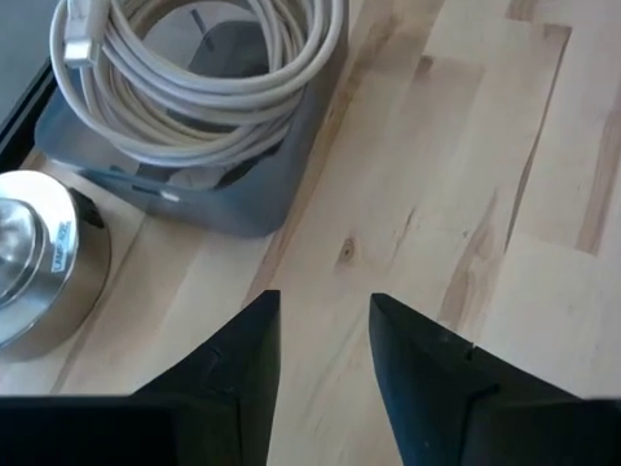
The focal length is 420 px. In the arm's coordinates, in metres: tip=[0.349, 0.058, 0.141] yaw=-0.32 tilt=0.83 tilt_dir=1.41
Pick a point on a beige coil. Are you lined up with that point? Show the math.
Beige coil: pixel (193, 58)
Where the gripper would land, going straight down: (351, 382)
Offset right in the image: about -0.111 m
Offset up in the image: about 0.256 m
Image right, in the arm's axes = (cos(yaw), sin(yaw)) = (cos(-0.32), sin(-0.32)) = (0.949, -0.315)
Image up, in the arm's axes = (-sin(yaw), cos(yaw)) = (0.315, 0.949)
Move = offset right * image right + offset up * image up = -0.111 * (0.949, -0.315) + 0.256 * (0.315, 0.949) = (-0.025, 0.278) m
Target = tip + move = (0.349, 0.058) + (-0.025, 0.278) = (0.324, 0.336) m
Distance to move = sqrt((-0.025)^2 + 0.278^2) = 0.279 m
Lined up (within 0.02 m)? 0.279 >= 0.02, so no
